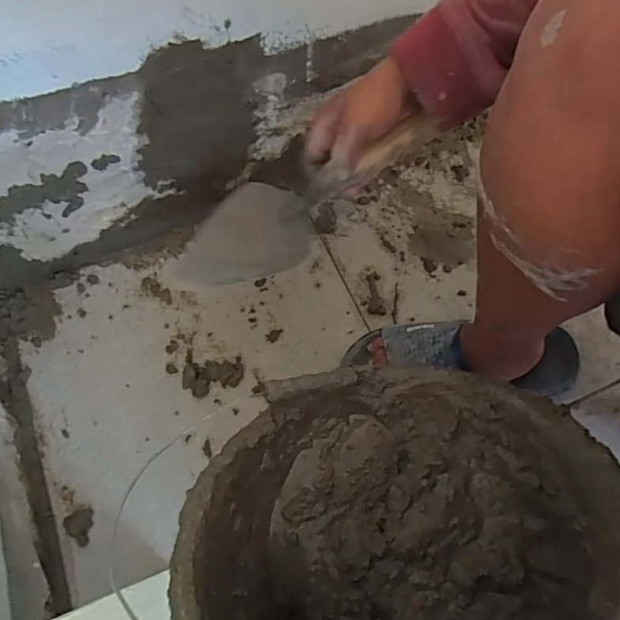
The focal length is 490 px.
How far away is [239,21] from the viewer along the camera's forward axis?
42.2cm

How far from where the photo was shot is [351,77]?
1.738ft

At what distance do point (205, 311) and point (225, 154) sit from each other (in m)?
0.187

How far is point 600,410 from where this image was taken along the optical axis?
54.8 centimetres

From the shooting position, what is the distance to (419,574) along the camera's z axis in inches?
15.18

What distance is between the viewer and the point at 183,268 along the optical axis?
0.452 metres

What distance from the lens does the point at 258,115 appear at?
0.525 meters

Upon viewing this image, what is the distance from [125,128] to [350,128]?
0.226 m

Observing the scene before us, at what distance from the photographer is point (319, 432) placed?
0.432m

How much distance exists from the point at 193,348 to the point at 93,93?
289mm

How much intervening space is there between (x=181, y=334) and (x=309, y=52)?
340mm

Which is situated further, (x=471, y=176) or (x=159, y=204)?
(x=471, y=176)

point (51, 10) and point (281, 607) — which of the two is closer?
point (51, 10)

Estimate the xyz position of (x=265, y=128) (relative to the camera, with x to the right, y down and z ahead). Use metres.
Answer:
(-0.050, -0.204, 0.549)

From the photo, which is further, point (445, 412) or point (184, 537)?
point (445, 412)

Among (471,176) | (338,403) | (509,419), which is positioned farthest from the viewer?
(471,176)

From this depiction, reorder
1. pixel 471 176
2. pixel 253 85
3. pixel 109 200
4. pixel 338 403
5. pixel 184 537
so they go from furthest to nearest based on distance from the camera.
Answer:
pixel 471 176, pixel 109 200, pixel 253 85, pixel 338 403, pixel 184 537

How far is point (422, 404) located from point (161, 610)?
29.0 cm

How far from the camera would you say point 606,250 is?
0.253 metres

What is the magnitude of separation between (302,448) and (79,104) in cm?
36.0

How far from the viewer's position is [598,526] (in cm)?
30.1

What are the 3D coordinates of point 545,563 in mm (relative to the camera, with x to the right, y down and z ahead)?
(174, 188, 369)

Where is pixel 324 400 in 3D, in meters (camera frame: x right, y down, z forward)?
(0.012, 0.079, 0.426)
